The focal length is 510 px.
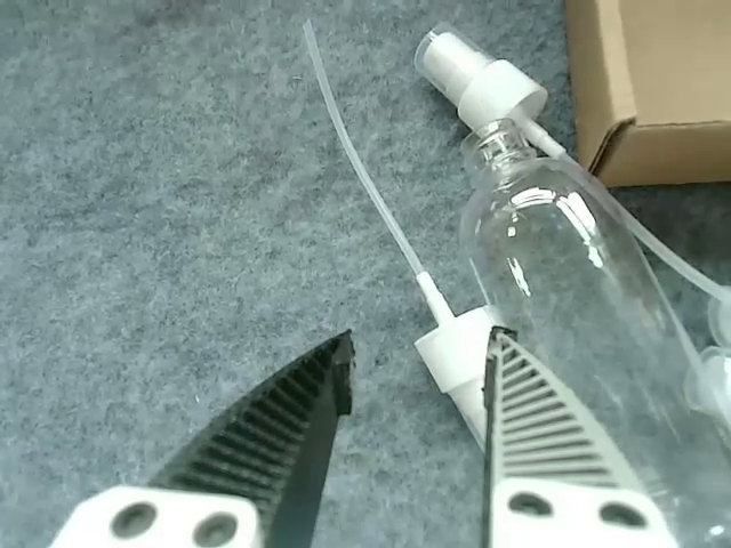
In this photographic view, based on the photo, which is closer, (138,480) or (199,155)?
(138,480)

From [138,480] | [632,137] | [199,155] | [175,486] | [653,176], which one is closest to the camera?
[175,486]

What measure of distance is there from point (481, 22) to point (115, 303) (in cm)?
16.4

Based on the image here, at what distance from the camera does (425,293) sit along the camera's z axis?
165 mm

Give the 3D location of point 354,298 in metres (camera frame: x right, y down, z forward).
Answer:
(-0.003, 0.008, 0.170)

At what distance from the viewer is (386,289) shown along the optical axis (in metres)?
0.168

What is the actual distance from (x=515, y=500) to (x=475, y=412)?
0.211 ft

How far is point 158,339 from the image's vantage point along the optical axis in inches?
7.15

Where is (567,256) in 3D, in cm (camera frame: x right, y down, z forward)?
(5.3, -0.5, 13.5)

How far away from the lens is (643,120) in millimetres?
123

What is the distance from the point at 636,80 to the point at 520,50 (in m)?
0.038

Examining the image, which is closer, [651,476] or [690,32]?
[651,476]

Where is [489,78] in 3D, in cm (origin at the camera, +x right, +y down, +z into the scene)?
(3.7, -5.8, 15.4)

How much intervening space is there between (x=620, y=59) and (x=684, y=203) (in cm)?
5.5

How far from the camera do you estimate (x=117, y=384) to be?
0.181 meters

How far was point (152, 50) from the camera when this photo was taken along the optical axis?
0.209 metres

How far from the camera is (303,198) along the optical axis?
181 millimetres

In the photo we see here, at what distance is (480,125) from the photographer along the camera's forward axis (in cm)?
15.7

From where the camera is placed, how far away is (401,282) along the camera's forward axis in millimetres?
168

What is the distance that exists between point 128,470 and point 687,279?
18.6cm

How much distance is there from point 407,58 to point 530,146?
58mm

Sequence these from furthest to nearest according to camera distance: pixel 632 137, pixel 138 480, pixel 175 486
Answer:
1. pixel 138 480
2. pixel 632 137
3. pixel 175 486

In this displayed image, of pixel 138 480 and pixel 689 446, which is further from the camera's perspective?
pixel 138 480
